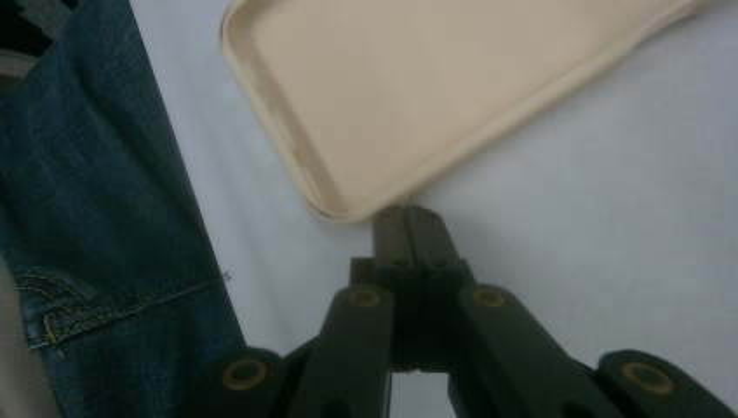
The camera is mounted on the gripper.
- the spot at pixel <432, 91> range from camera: 0.114 meters.
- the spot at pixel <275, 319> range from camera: 0.128 meters.
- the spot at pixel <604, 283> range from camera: 0.101 meters.
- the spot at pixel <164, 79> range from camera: 0.141 meters.
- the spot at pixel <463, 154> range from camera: 0.109 meters.
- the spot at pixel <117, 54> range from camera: 0.190 meters.
